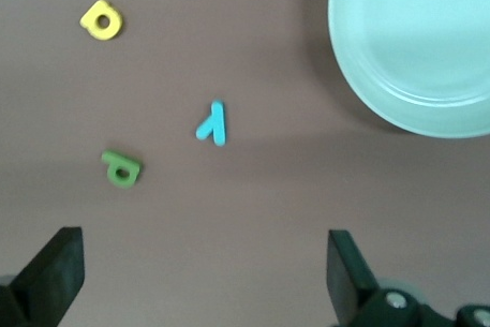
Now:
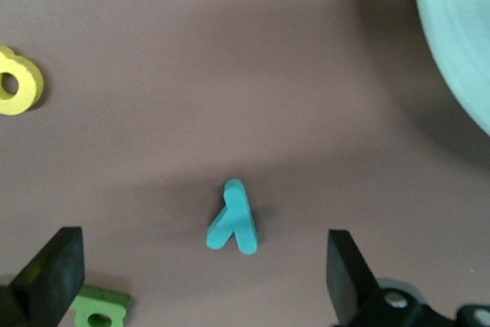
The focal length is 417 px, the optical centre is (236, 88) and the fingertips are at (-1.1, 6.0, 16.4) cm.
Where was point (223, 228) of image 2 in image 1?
[207, 128]
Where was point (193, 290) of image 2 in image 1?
[182, 164]
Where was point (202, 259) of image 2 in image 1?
[191, 144]
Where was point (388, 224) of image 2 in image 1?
[302, 144]
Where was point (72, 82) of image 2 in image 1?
[138, 27]
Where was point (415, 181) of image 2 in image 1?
[320, 120]
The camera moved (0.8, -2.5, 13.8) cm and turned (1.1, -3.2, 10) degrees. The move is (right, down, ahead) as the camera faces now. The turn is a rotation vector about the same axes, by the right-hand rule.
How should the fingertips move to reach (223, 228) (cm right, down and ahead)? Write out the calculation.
In image 1: (207, 128)
Lens distortion: small
Without the rotation = (207, 128) rotated by (-1.1, 3.2, -10) degrees = (238, 138)
Disparity in y = 138 - 228 = -90 px
Pixels from centre = 138 - 88 = 50 px
Depth = (focal length * move down - pixels from centre * move ahead) / disparity = (417 * (-2.5) - 50 * 13.8) / (-90) = (-1042.5 - 690) / (-90) = -1732.5 / (-90) = 19.2 cm
Right of the camera = (x - centre x) * depth / focal length = (223 - 236) * 19.2 / 417 = -0.6 cm
Down from the camera = (y - centre y) * depth / focal length = (228 - 88) * 19.2 / 417 = 6.4 cm
Offset = (right, down, depth) - fingertips = (-0.6, 6.4, 19.2) - (-1.1, 6.0, 16.4) = (0.5, 0.4, 2.8) cm
Between the fingers? no
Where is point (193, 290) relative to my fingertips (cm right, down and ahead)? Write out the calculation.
In image 1: (182, 164)
Lens distortion: small
Without the rotation = (182, 164) rotated by (-1.1, 3.2, -10) degrees = (220, 178)
Disparity in y = 178 - 290 = -112 px
Pixels from centre = 178 - 88 = 90 px
Depth = (focal length * move down - pixels from centre * move ahead) / disparity = (417 * (-2.5) - 90 * 13.8) / (-112) = (-1042.5 - 1242) / (-112) = -2284.5 / (-112) = 20.4 cm
Right of the camera = (x - centre x) * depth / focal length = (193 - 236) * 20.4 / 417 = -2.1 cm
Down from the camera = (y - centre y) * depth / focal length = (290 - 88) * 20.4 / 417 = 9.9 cm
Offset = (right, down, depth) - fingertips = (-2.1, 9.9, 20.4) - (-1.1, 6.0, 16.4) = (-1.0, 3.9, 4.0) cm
Between the fingers? no
